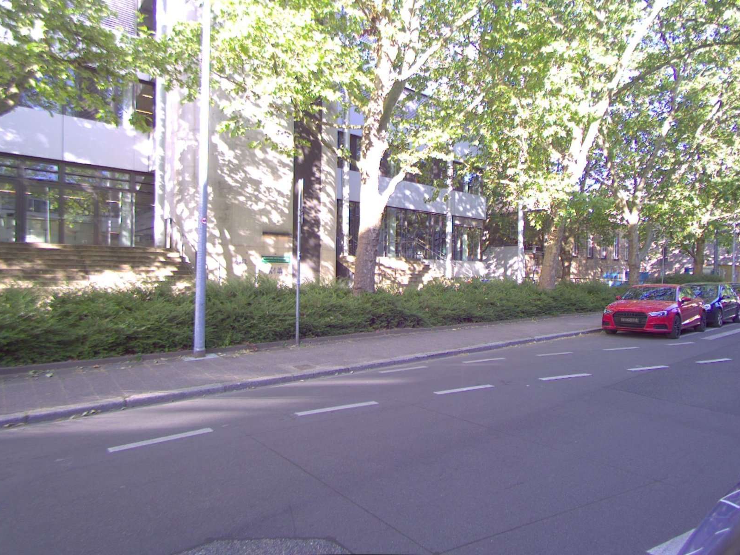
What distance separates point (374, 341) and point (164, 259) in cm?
916

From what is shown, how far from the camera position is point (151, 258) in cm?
1513

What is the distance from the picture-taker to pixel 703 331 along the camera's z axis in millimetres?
13259

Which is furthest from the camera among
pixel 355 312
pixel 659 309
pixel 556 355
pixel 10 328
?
pixel 659 309

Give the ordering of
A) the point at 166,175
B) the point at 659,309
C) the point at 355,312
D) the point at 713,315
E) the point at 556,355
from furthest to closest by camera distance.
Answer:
the point at 166,175 → the point at 713,315 → the point at 659,309 → the point at 355,312 → the point at 556,355

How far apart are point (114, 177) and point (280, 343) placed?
1403 cm

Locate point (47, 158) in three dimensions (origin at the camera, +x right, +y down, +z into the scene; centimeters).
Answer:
(-1225, -433, 1728)

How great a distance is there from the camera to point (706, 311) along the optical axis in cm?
1368

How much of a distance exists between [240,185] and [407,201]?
1434 centimetres

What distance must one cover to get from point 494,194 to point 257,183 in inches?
987

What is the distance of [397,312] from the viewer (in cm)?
1127

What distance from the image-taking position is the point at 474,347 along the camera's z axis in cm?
991

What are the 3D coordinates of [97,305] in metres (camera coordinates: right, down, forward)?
(-4.64, 0.47, 7.78)

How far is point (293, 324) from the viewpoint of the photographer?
9420mm

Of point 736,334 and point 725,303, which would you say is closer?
point 736,334

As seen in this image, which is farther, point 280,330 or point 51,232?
point 51,232

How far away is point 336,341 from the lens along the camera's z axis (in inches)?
381

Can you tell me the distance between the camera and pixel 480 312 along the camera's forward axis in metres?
13.5

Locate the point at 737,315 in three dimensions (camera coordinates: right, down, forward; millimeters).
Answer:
(13064, 1305, 16459)

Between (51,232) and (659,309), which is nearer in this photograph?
(659,309)

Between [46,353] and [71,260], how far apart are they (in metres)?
7.91

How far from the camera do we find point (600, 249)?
53.1m

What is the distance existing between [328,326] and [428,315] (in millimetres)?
3261
